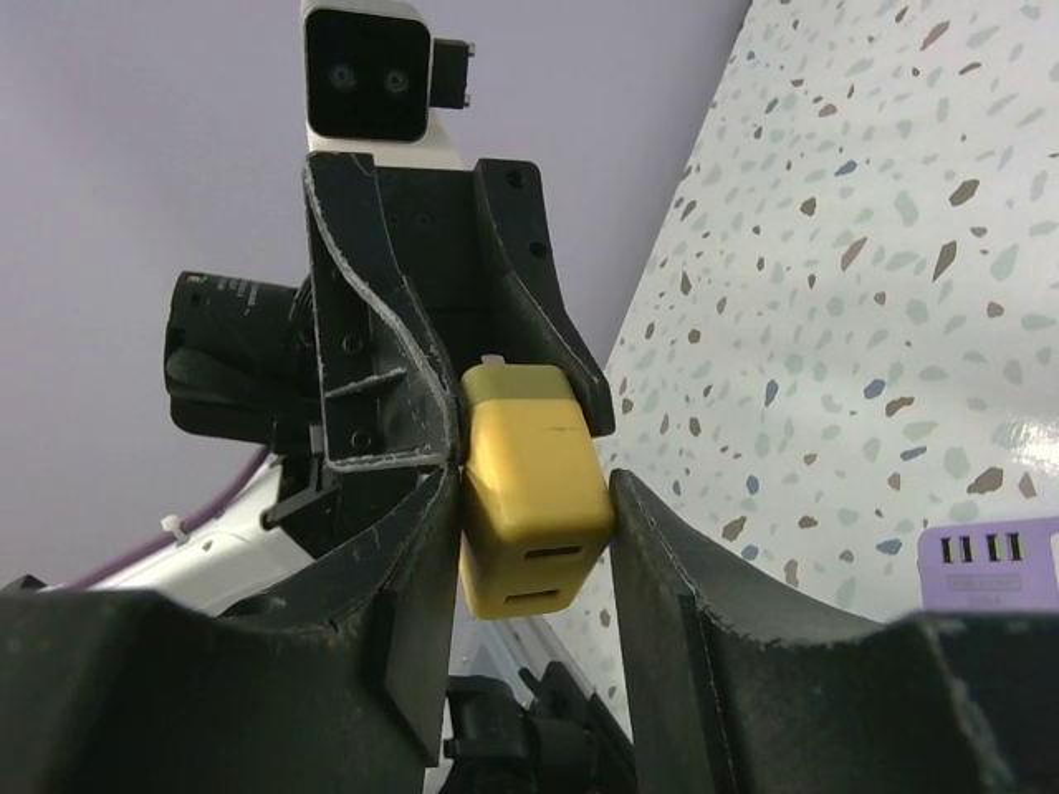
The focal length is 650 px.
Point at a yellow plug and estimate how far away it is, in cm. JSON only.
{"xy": [538, 516], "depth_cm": 12.9}
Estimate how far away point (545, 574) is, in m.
0.14
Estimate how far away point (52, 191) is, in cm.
54.9
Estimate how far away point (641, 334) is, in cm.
69.1
